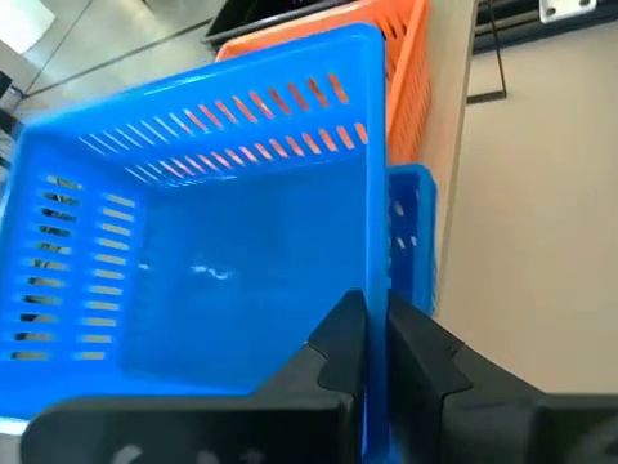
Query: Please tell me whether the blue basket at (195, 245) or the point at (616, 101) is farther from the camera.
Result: The point at (616, 101).
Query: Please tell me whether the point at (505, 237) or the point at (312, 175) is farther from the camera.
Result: The point at (505, 237).
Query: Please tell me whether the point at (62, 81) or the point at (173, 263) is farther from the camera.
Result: The point at (62, 81).
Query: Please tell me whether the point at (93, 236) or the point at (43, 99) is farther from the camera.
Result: The point at (43, 99).
